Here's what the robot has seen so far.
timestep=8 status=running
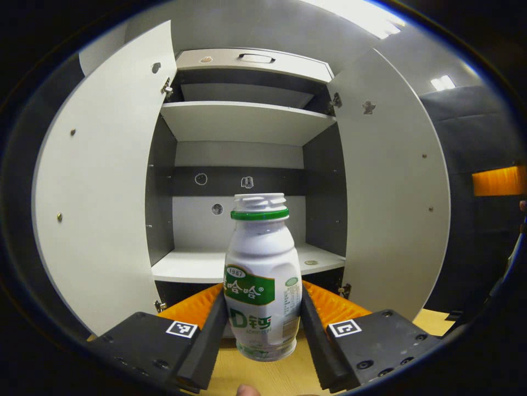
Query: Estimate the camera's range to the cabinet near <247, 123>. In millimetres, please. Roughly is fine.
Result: 506mm
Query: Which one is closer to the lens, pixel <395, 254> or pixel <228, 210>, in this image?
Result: Pixel <395, 254>
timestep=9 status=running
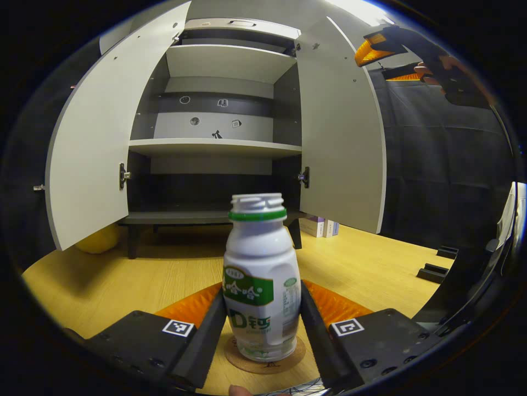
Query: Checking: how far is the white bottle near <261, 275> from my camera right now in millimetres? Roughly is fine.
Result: 95mm
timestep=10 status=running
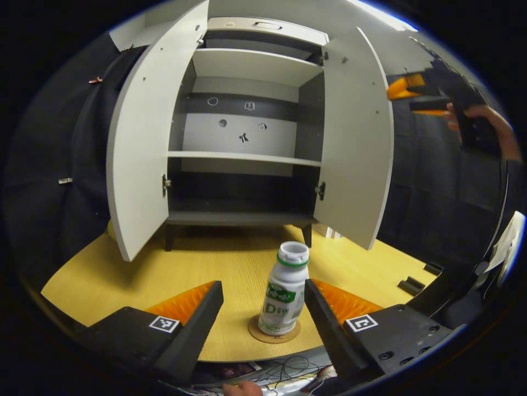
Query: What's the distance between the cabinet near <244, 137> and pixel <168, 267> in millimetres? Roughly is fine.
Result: 657mm
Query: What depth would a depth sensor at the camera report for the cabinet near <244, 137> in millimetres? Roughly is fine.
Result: 750mm
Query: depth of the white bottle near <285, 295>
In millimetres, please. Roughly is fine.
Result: 189mm
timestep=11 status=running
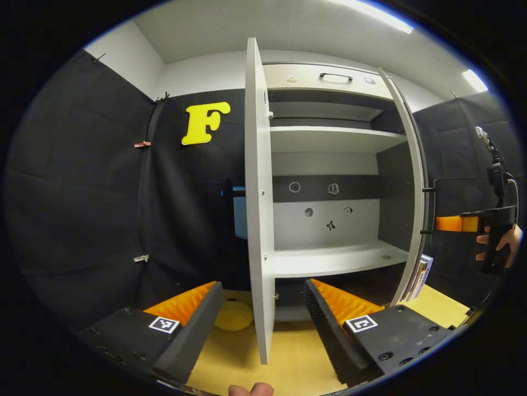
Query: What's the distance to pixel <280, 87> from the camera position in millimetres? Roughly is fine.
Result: 450mm
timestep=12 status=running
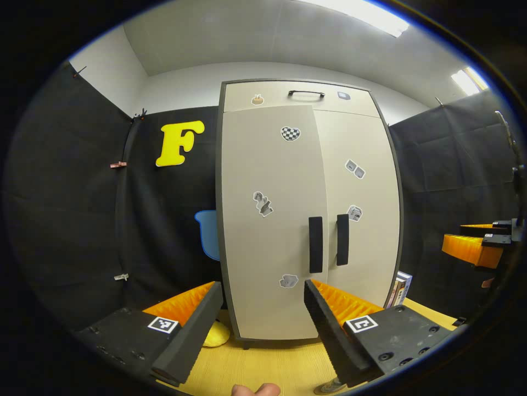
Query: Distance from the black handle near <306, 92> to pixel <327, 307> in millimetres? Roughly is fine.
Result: 635mm
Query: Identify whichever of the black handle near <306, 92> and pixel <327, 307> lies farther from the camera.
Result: The black handle near <306, 92>
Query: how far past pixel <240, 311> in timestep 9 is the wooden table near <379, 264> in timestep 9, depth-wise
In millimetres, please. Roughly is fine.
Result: 281mm
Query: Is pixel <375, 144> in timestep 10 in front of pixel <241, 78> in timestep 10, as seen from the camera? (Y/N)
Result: Y
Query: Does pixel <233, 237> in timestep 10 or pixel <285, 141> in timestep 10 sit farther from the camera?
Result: Pixel <285, 141> in timestep 10
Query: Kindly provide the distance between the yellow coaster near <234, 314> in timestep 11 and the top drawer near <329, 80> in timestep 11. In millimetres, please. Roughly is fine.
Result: 1066mm
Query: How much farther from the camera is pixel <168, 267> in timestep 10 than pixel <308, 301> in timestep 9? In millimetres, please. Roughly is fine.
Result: 315mm
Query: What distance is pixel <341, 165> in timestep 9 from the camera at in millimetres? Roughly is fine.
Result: 342mm
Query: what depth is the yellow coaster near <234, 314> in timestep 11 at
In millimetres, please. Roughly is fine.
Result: 575mm
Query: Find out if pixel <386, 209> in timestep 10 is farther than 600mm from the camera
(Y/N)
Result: Y
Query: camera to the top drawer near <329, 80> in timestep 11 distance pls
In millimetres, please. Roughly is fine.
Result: 433mm
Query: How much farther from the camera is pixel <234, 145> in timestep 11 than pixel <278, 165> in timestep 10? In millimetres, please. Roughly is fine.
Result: 157mm
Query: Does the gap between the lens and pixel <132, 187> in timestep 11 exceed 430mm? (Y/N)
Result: Y
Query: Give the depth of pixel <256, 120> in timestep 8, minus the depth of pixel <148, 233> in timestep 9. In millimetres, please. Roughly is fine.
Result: -85mm
